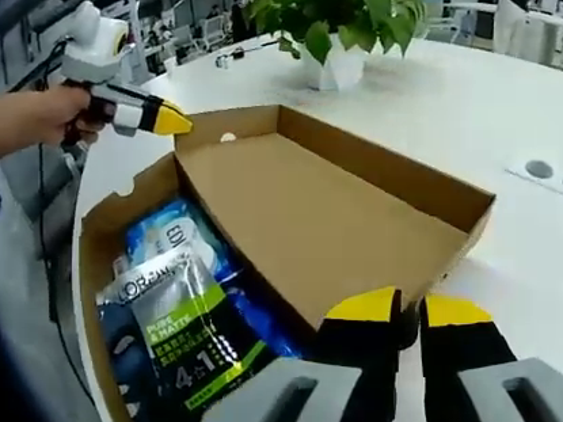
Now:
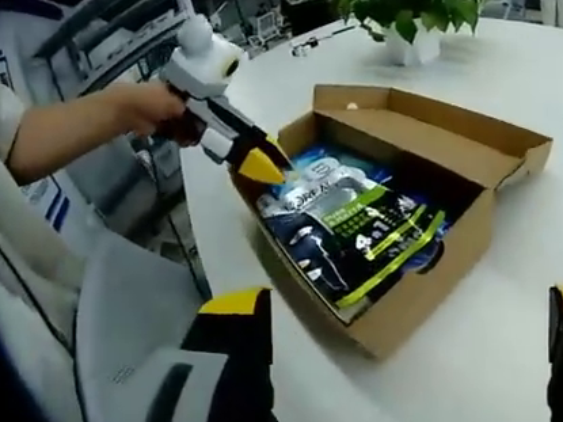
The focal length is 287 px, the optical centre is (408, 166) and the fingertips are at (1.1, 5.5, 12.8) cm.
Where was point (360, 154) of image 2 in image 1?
[212, 225]
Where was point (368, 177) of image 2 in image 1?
[211, 266]
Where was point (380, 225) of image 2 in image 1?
[204, 359]
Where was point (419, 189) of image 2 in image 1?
[265, 304]
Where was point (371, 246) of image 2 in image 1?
[191, 389]
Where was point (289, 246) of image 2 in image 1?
[113, 356]
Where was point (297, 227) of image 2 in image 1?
[121, 332]
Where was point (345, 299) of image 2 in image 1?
out of view
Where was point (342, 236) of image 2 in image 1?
[161, 363]
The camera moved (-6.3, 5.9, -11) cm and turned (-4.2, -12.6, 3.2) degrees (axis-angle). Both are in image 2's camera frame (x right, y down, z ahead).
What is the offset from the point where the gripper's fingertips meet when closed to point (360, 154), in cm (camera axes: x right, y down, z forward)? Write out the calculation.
Same point in image 1: (212, 225)
Lens distortion: too large to triangulate
Depth ≈ 35.1 cm
Right of the camera = (x - centre x) · depth / focal length = (360 - 408) · 35.1 / 287 = -5.9 cm
Down from the camera = (y - centre y) · depth / focal length = (154 - 166) · 35.1 / 287 = -1.5 cm
From the fingertips = (right, down, depth) - fingertips = (-5.9, -1.5, 35.1) - (1.1, 5.5, 12.8) = (-7.0, -7.0, 22.3) cm
Would closing now pinch that exact spot? no
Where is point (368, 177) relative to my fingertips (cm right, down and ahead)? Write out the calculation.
Same point in image 1: (211, 266)
Lens distortion: too large to triangulate
Depth ≈ 32.2 cm
Right of the camera = (x - centre x) · depth / focal length = (368 - 408) · 32.2 / 287 = -4.5 cm
Down from the camera = (y - centre y) · depth / focal length = (177 - 166) · 32.2 / 287 = 1.2 cm
From the fingertips = (right, down, depth) - fingertips = (-4.5, 1.2, 32.2) - (1.1, 5.5, 12.8) = (-5.6, -4.3, 19.4) cm
Would closing now pinch that exact spot? no
